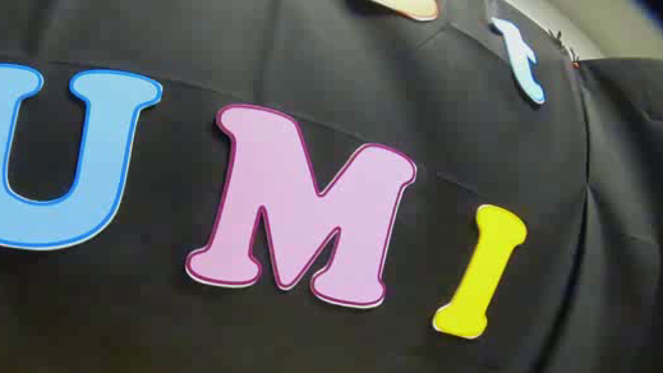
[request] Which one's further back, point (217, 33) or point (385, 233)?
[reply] Point (385, 233)
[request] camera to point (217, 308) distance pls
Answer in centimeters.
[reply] 60.0 centimeters
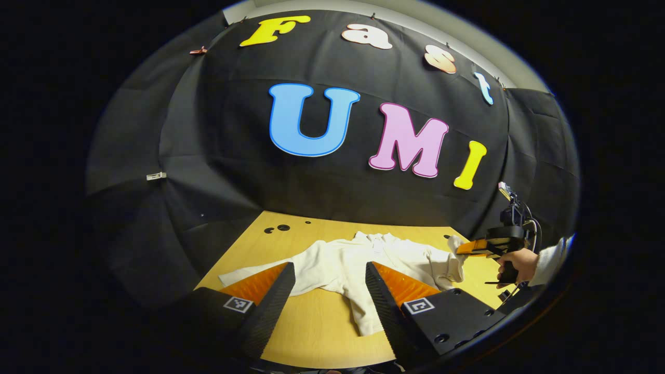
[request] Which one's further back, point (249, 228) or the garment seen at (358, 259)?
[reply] Point (249, 228)
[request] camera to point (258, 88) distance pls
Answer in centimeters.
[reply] 47.3 centimeters
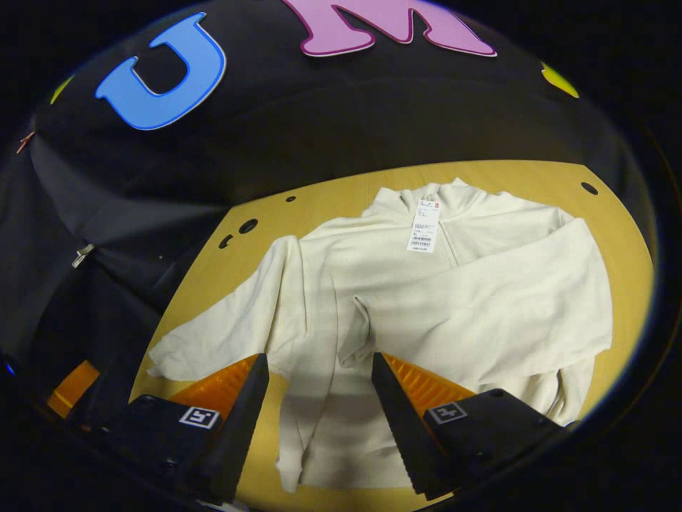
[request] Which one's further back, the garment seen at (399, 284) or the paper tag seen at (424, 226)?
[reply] The paper tag
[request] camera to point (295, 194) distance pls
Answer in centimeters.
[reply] 53.8 centimeters
